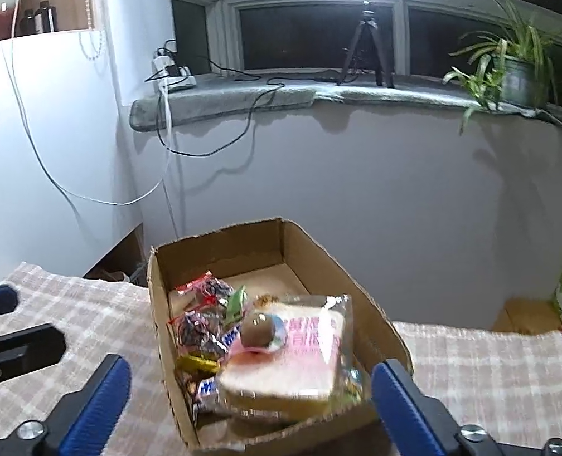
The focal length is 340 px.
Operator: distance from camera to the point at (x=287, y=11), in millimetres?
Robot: Around 1219 mm.
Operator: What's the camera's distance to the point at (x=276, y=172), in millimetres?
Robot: Its depth is about 719 mm.
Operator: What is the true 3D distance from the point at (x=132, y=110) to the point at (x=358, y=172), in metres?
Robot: That's roughly 0.520 m.
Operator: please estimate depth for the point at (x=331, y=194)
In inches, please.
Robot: Around 27.9 in.
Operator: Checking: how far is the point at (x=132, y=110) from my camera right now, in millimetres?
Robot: 711 mm.
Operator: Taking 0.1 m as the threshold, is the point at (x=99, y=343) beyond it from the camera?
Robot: Yes
